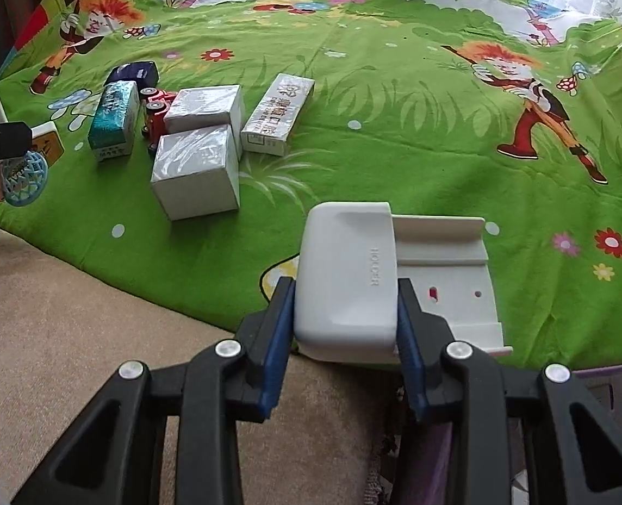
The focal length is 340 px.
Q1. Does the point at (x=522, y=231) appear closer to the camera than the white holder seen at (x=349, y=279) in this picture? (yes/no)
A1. no

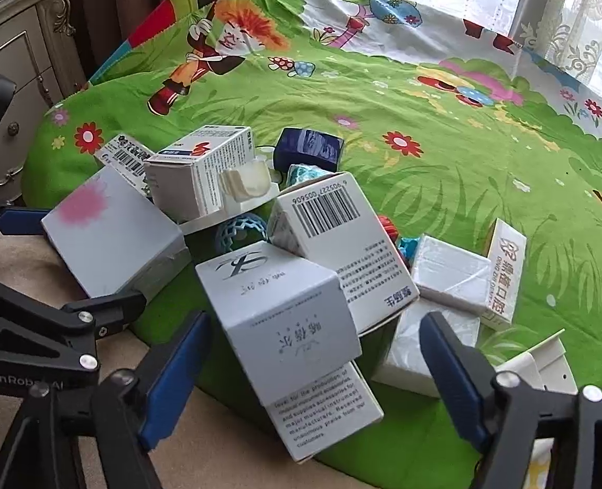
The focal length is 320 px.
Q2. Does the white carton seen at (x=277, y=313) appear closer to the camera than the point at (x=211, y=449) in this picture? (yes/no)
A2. yes

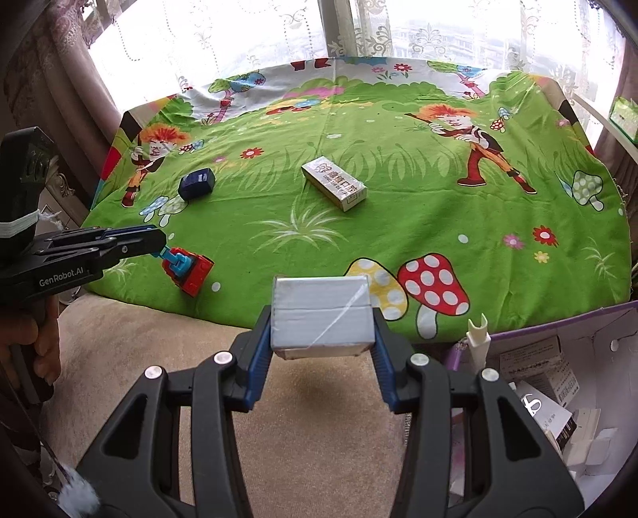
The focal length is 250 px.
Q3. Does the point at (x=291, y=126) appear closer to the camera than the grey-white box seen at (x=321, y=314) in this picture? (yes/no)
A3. no

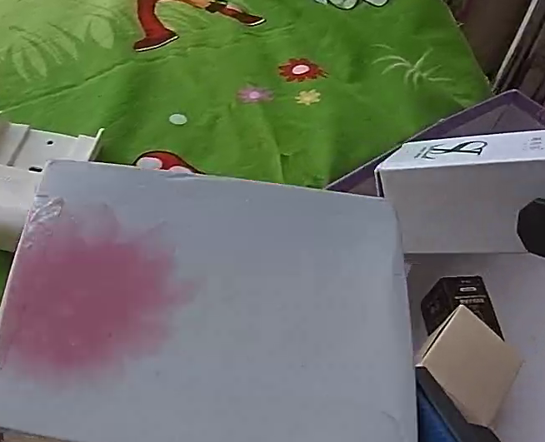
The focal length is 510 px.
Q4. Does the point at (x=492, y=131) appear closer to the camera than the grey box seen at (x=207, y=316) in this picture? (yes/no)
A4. no

